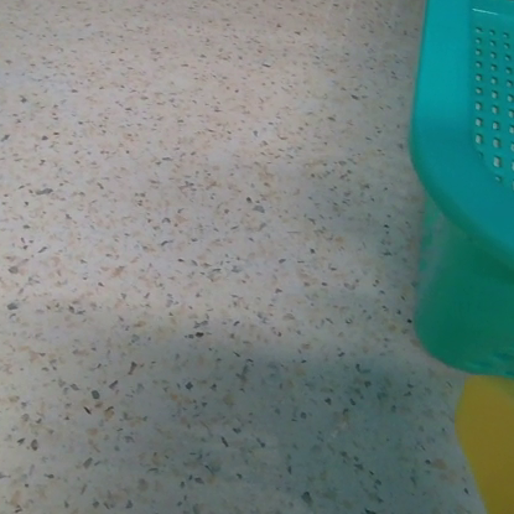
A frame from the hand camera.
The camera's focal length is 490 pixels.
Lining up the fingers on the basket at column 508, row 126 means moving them 16cm to the right and 0cm up.
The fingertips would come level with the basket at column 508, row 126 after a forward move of 19cm.
